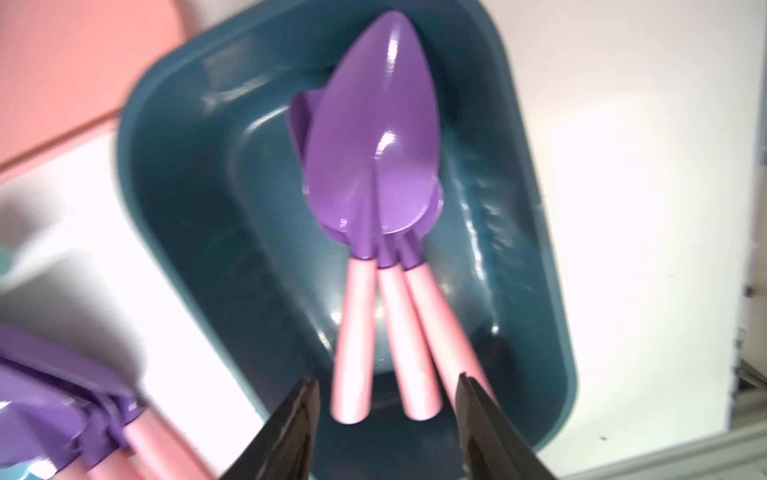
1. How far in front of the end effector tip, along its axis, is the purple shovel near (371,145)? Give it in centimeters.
7.4 cm
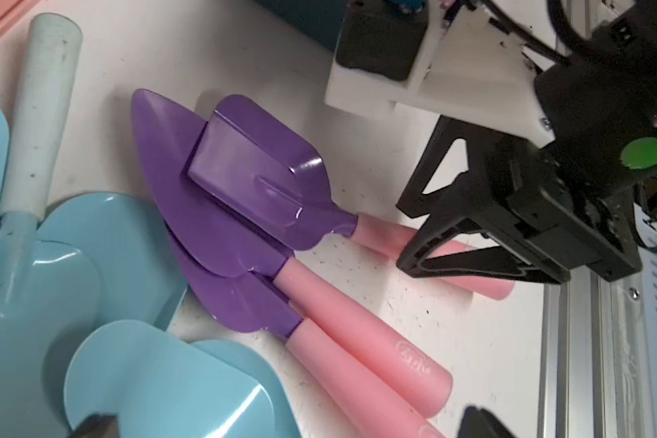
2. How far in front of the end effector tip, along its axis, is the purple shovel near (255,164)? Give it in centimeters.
16.4 cm
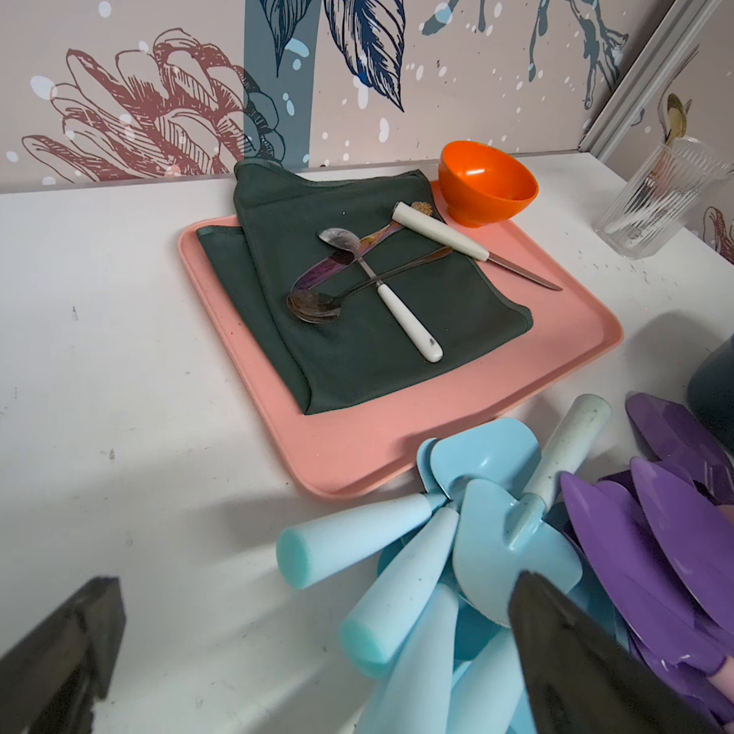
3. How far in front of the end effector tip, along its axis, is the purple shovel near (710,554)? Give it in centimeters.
11.9 cm
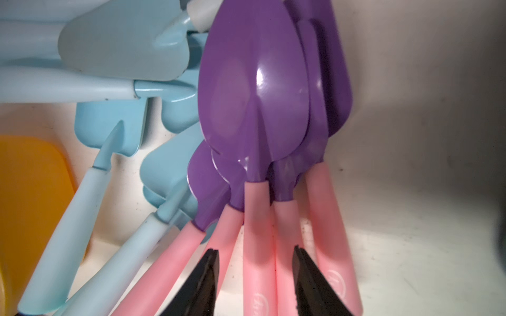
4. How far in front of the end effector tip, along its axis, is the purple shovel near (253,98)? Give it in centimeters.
4.2 cm
